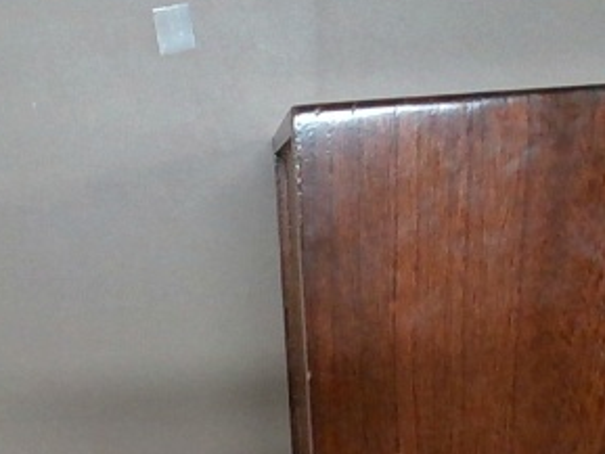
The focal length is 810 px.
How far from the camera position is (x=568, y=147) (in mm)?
351

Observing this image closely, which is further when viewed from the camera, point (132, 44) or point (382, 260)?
point (132, 44)

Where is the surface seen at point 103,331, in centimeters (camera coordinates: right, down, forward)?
(-13.6, 7.1, 54.2)

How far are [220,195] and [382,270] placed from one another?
22.3 cm

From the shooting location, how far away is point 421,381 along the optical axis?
0.349m

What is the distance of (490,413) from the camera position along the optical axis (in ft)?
1.155

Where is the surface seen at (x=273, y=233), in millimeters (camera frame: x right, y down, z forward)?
(-20, 5, 550)

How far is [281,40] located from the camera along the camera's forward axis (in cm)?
54.7

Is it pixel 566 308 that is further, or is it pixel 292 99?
pixel 292 99

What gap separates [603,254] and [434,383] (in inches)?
3.48

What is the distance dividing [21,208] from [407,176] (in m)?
0.299

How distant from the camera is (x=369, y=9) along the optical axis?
0.551 meters

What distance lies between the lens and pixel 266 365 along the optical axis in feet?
1.814

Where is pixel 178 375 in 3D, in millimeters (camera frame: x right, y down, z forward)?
(-85, 102, 547)

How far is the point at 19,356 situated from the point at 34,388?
0.079 ft

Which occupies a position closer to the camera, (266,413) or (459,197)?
(459,197)

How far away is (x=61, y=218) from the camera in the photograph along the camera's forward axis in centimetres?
53.7

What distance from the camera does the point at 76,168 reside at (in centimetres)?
53.7

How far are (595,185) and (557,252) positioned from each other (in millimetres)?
31

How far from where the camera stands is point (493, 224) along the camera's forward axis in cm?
34.9

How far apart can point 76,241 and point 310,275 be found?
0.250 m
